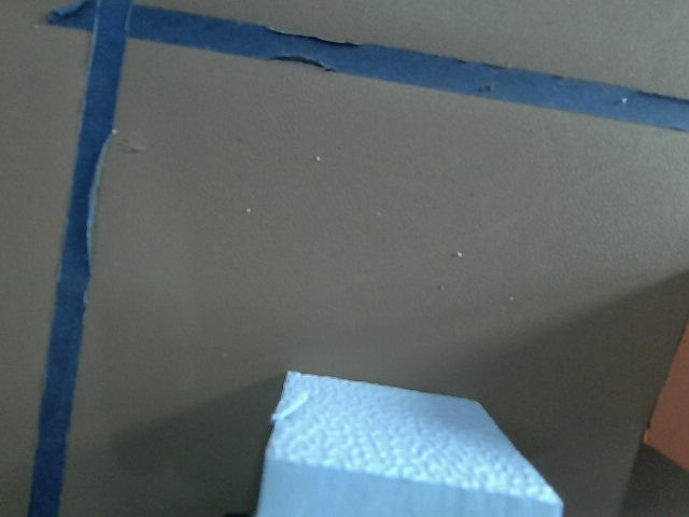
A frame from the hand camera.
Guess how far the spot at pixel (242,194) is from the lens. 14.9 cm
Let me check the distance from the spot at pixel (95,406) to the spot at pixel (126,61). 10.4 cm
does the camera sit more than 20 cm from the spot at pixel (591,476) no
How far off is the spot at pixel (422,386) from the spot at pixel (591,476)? 6.1 cm
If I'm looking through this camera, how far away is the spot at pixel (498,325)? 15.3 cm
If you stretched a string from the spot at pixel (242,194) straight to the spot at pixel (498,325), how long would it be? 8.8 cm
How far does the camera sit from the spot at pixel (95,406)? 15.2 cm
